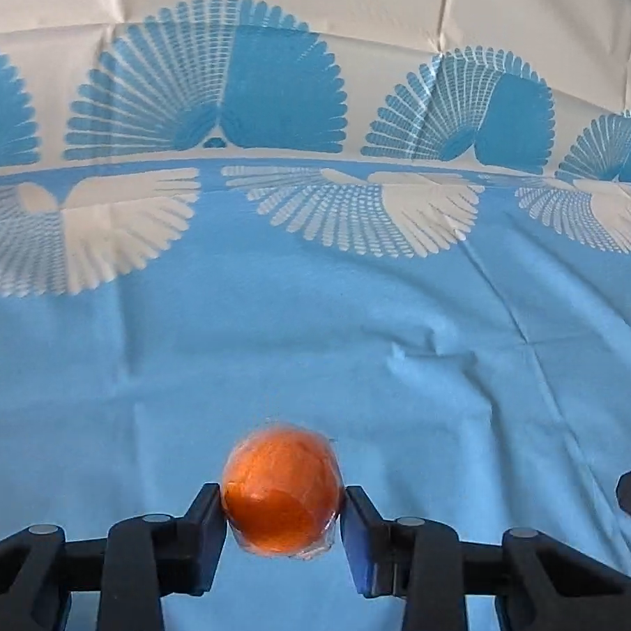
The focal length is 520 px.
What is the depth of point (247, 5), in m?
0.377
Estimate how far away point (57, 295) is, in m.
0.372
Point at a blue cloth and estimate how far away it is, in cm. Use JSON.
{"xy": [302, 353], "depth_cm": 37.0}
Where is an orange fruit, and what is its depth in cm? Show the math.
Location: (282, 500)
Endpoints: (279, 556), (285, 426)
Apparent size = sqrt((285 - 279)**2 + (556 - 426)**2) = 130 px
Physical size ~ 3.5 cm
Distance = focal length * physical size / apparent size = 520 * 3.5 / 130 = 14.0 cm
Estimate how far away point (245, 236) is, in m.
0.432
